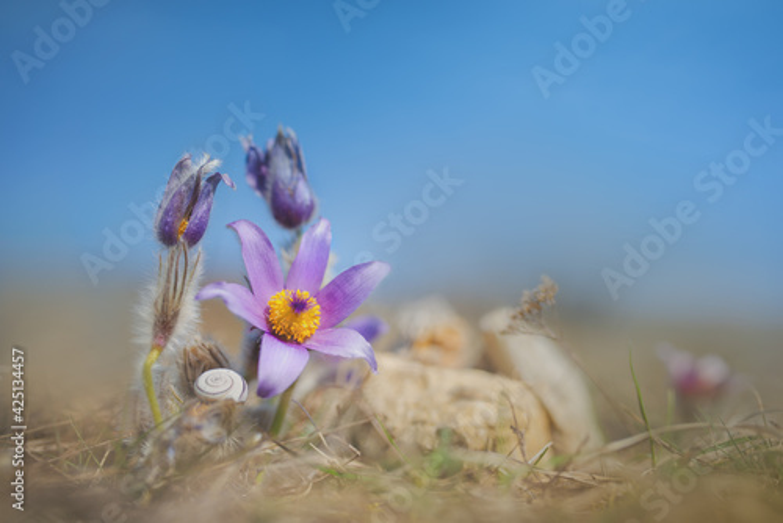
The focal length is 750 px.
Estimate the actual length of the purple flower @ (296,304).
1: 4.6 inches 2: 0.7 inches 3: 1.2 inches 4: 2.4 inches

4

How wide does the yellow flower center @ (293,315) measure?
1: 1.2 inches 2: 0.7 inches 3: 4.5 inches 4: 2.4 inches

2

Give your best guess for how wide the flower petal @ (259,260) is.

0.4 inches.

